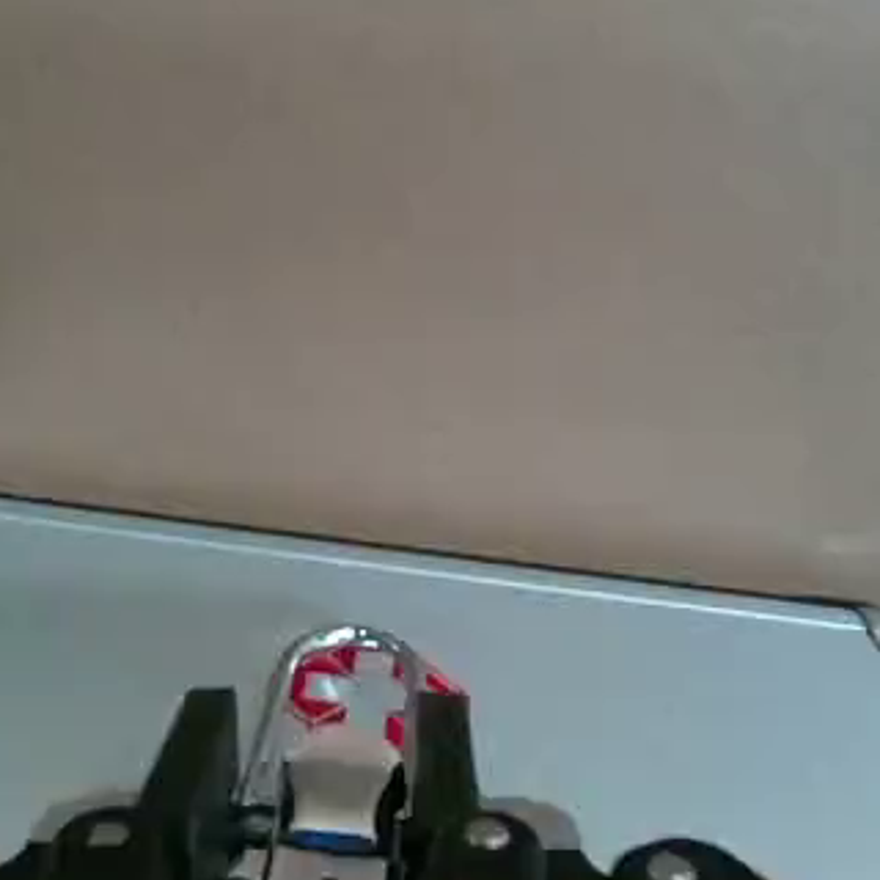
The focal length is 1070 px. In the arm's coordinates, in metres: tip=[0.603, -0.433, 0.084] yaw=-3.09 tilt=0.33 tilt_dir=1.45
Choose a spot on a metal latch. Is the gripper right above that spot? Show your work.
Metal latch: at (334, 867)
Spot straight below the gripper: (330, 748)
Offset right in the picture: about 0.003 m
Offset up in the picture: about -0.002 m
Picture right, in the arm's axes = (cos(yaw), sin(yaw)) = (cos(-3.09), sin(-3.09)) = (-0.999, -0.052)
Picture up, in the arm's axes = (-sin(yaw), cos(yaw)) = (0.052, -0.999)
Move = offset right * picture right + offset up * picture up = 0.003 * (-0.999, -0.052) + (-0.002) * (0.052, -0.999) = (-0.003, 0.002) m
Goal = tip + move = (0.603, -0.433) + (-0.003, 0.002) = (0.600, -0.431) m
Distance to move = sqrt((-0.003)^2 + 0.002^2) = 0.004 m
Lined up (within 0.02 m)? 0.004 < 0.02, so yes
